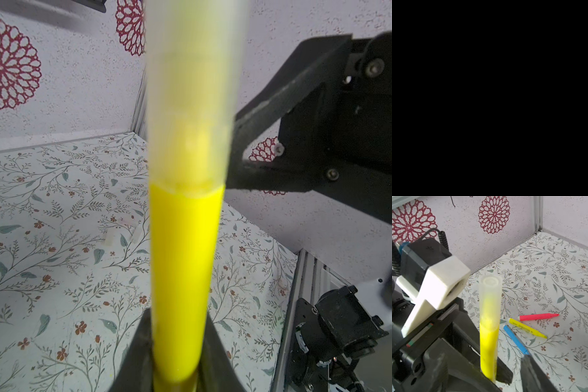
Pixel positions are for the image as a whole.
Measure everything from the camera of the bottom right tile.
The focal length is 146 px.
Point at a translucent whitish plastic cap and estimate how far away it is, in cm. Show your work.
Position in the image: (490, 292)
Edges: (488, 327), (491, 275)
Apparent size = √((491 - 488)² + (327 - 275)²) = 52 px
Real size ≈ 3.4 cm
Depth = focal length · real size / apparent size = 146 · 3.4 / 52 = 9.5 cm
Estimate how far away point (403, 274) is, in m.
0.118
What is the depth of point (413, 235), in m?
0.571
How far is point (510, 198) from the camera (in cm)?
68.2
